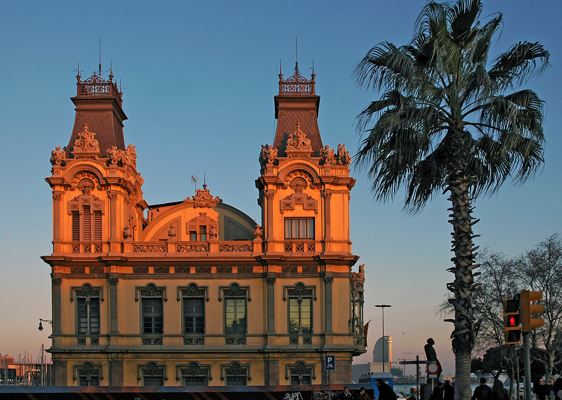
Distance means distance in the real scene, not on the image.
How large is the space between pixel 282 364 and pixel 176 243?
31.4 ft

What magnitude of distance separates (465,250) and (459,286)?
961 millimetres

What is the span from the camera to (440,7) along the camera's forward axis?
2011 centimetres

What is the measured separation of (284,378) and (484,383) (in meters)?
23.1

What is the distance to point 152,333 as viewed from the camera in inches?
1735

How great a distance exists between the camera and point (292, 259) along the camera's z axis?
145ft

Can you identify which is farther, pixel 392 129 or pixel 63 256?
pixel 63 256

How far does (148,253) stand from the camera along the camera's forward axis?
4462 cm

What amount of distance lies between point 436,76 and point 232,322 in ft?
89.3

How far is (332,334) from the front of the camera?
1704 inches

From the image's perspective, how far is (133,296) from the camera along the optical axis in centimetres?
4425

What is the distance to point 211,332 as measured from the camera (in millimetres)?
43938

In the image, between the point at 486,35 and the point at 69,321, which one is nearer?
the point at 486,35

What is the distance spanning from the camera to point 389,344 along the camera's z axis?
225ft

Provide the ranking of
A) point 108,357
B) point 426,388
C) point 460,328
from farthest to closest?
point 108,357, point 426,388, point 460,328

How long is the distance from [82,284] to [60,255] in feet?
7.18

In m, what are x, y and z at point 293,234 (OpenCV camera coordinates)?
(0.78, 2.09, 45.06)

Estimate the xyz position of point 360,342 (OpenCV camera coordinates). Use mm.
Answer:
(4969, 8927, 46375)

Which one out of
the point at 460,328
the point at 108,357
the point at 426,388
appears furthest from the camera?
the point at 108,357

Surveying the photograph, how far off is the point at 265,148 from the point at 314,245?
676 cm

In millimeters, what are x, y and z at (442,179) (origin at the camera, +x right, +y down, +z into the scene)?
(4519, -584, 20750)

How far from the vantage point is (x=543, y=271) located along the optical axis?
47.7m

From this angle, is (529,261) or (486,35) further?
(529,261)
